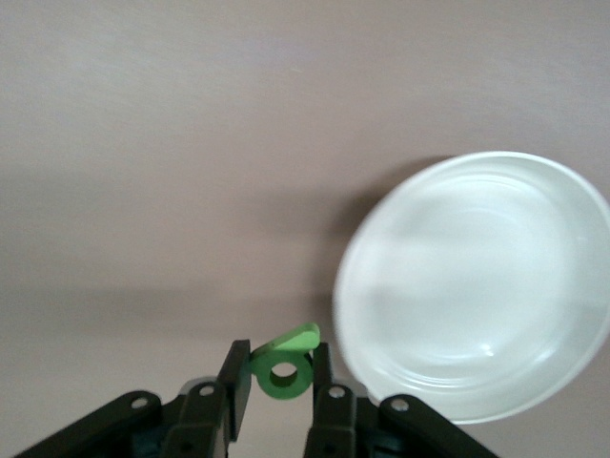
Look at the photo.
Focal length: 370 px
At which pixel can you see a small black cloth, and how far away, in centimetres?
no small black cloth in view
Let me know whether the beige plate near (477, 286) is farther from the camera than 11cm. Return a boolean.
true
